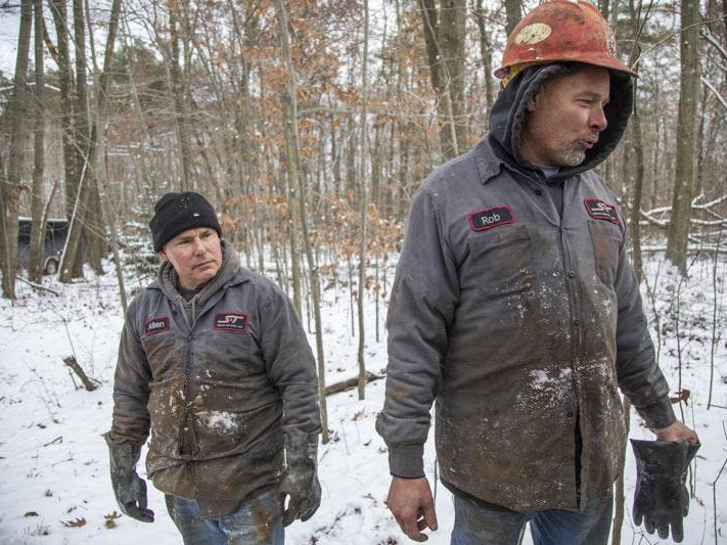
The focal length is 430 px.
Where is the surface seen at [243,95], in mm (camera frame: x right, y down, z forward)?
(-1693, -2509, 6080)

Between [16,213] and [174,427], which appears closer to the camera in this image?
[174,427]

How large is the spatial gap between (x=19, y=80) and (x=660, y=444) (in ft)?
42.6

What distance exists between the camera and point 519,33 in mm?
1504

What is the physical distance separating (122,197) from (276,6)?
800 inches

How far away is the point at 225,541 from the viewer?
2.11 m

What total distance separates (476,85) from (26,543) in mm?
10505

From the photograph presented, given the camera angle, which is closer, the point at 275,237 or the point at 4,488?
the point at 4,488

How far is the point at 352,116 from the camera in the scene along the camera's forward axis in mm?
6349

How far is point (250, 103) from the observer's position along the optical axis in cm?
564

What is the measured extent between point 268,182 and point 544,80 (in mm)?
5043

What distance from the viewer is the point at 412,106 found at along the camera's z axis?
5.84m

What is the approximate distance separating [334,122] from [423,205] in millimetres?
4275

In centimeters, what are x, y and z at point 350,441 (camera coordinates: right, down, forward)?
(-14, 187, 471)

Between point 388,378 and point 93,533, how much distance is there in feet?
12.0

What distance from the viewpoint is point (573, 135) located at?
4.68ft

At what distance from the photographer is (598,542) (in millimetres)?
1573

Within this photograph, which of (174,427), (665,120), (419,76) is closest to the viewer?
(174,427)

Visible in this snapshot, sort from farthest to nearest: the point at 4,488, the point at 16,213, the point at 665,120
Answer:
the point at 665,120
the point at 16,213
the point at 4,488

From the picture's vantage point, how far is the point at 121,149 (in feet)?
51.5

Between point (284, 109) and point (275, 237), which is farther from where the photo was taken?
point (275, 237)

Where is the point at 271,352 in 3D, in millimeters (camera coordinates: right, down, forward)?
(-427, 372, 1994)

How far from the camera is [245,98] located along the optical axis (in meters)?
5.79
